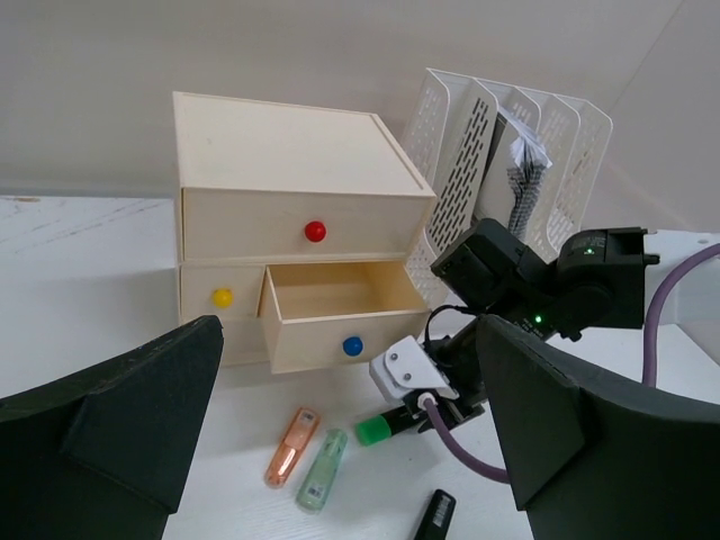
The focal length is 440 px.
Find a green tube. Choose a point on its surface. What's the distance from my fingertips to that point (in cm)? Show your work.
Where the fingertips would meet: pixel (345, 324), depth ~ 14.9 cm
Green tube: pixel (313, 494), depth ~ 41.1 cm
Forward = object depth - fingertip depth = 41.1 - 14.9 = 26.2 cm
Right of the fingertips ~ -4.1 cm
Down from the fingertips ~ 18.9 cm
Total distance = sqrt(forward**2 + right**2 + down**2) = sqrt(26.2**2 + (-4.1)**2 + 18.9**2) = 32.6 cm
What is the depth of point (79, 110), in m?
0.59
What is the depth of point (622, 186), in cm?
90.8
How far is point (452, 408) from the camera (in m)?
0.39
